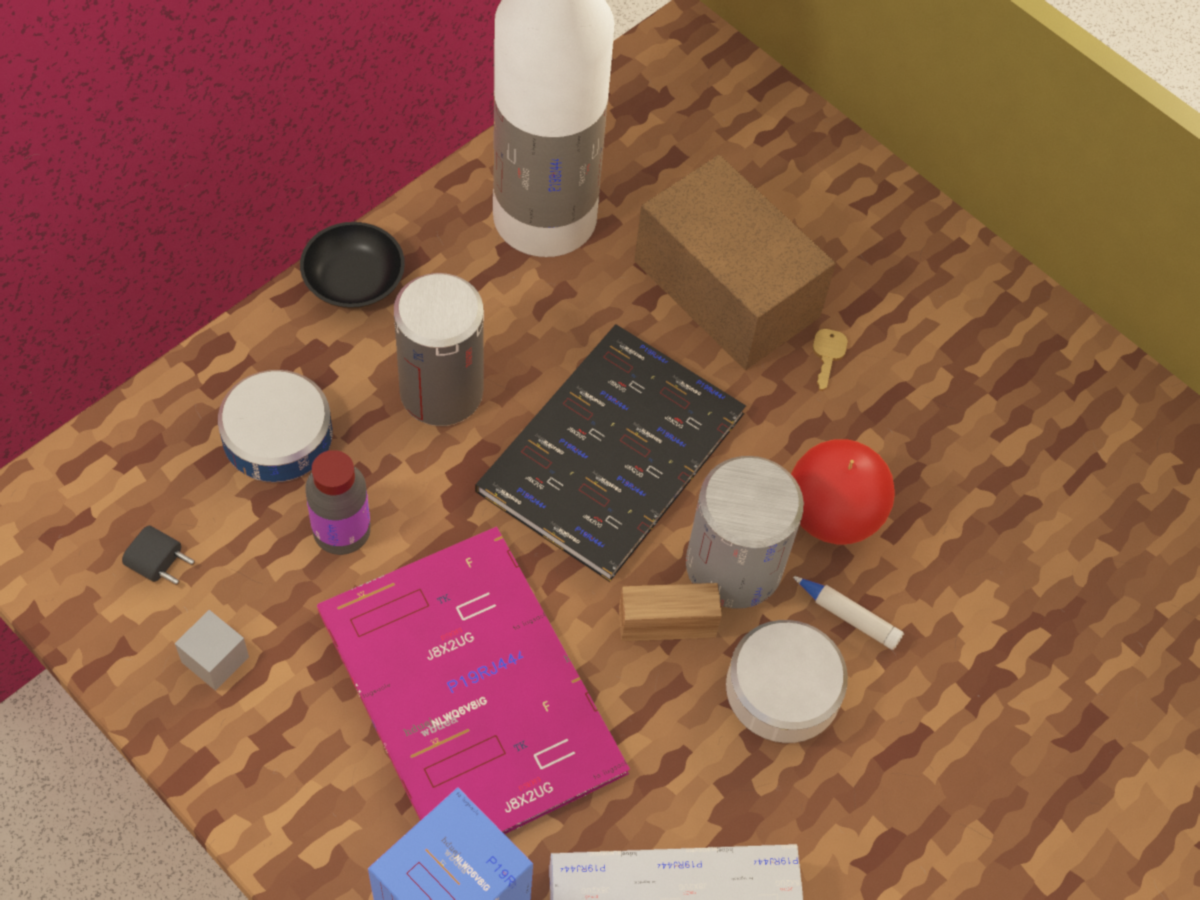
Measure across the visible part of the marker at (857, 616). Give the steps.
Real span: about 9.1 cm
Endpoints: (794, 577), (898, 641)
Apparent span = sqrt((898 - 794)^2 + (641 - 577)^2) = 122 px
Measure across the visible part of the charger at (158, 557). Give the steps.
Real span: about 3.5 cm
Endpoints: (147, 578), (171, 537)
Apparent span = sqrt((171 - 147)^2 + (578 - 537)^2) = 48 px
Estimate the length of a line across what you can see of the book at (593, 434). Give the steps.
Real span: about 12.9 cm
Endpoints: (549, 399), (674, 499)
Apparent span = sqrt((674 - 549)^2 + (499 - 399)^2) = 160 px
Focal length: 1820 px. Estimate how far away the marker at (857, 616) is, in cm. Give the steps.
Depth = focal length * real span / apparent span = 1820 * 9.1 / 122 = 135.8 cm
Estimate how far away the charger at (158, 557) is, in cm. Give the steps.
Depth = focal length * real span / apparent span = 1820 * 3.5 / 48 = 132.7 cm
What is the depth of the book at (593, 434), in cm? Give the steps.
Depth = focal length * real span / apparent span = 1820 * 12.9 / 160 = 146.7 cm
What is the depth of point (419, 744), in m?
1.289
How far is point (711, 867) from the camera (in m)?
1.230
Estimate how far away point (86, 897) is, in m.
2.012
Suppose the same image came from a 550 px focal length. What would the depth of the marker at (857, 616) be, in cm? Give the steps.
Depth = focal length * real span / apparent span = 550 * 9.1 / 122 = 41.0 cm
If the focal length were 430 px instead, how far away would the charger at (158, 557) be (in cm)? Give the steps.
Depth = focal length * real span / apparent span = 430 * 3.5 / 48 = 31.4 cm
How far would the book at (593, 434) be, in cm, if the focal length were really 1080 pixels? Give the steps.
Depth = focal length * real span / apparent span = 1080 * 12.9 / 160 = 87.1 cm
